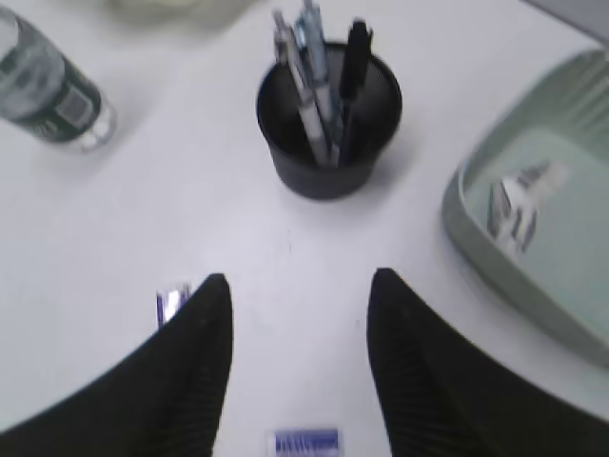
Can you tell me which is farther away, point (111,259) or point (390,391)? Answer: Point (111,259) is further away.
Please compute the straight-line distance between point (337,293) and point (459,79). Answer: They're about 187 mm apart.
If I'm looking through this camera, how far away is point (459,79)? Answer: The camera is 358 mm from point (459,79).
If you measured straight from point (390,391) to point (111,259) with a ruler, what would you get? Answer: 286 mm
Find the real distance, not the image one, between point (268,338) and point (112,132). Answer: roughly 192 mm
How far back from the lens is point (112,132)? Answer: Around 353 mm.
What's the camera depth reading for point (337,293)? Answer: 332 mm or so.
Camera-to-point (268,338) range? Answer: Close to 328 mm.
